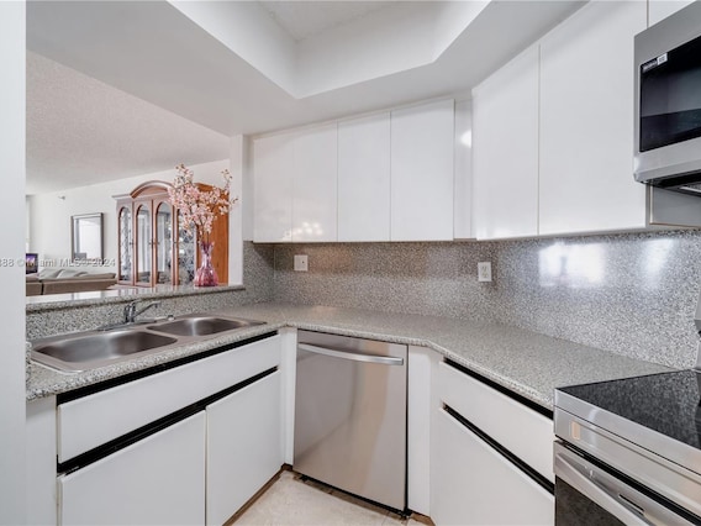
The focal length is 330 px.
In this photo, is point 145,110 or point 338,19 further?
point 145,110

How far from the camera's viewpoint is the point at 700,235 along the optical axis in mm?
995

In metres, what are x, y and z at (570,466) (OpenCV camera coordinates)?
(0.52, 0.48, 0.77)

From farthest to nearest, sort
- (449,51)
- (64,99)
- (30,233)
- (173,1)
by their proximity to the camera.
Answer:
(30,233), (64,99), (449,51), (173,1)

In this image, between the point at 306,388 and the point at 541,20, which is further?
the point at 306,388

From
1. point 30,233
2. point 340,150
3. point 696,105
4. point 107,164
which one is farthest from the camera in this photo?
point 30,233

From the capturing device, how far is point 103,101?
8.98 ft

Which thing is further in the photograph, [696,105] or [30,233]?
[30,233]

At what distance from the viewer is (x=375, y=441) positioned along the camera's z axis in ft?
5.12

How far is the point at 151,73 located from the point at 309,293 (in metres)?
1.55

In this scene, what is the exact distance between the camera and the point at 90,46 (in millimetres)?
1324

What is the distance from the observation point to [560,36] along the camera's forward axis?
43.5 inches

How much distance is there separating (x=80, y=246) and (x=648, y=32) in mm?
7676

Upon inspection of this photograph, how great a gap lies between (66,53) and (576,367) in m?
2.27

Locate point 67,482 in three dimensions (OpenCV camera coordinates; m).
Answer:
(-0.78, 0.61, 0.92)

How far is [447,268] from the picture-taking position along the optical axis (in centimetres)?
196

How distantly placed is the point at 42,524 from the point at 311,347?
107cm

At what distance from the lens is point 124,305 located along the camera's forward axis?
164cm

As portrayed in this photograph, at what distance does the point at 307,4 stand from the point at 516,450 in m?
1.95

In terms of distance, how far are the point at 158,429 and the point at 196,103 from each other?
1615 millimetres

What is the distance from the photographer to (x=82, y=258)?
580 centimetres

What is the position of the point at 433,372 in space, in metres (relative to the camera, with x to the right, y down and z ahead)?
(0.36, 0.48, 1.45)

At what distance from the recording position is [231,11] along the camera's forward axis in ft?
4.43
